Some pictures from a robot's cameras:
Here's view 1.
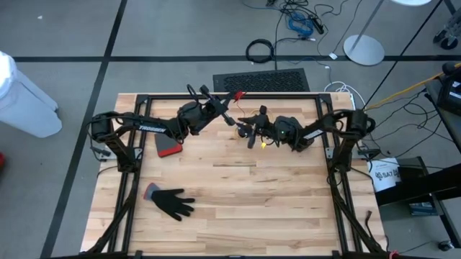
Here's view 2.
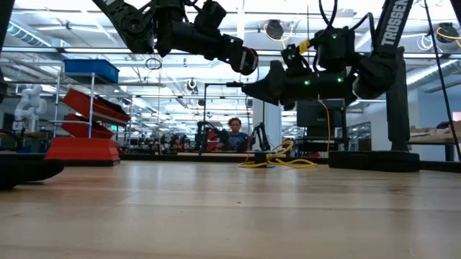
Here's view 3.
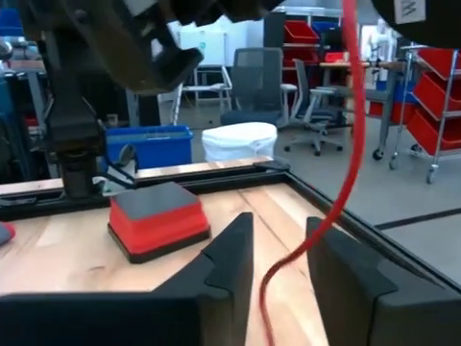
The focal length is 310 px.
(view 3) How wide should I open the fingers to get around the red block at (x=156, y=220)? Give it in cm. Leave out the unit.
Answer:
12.5
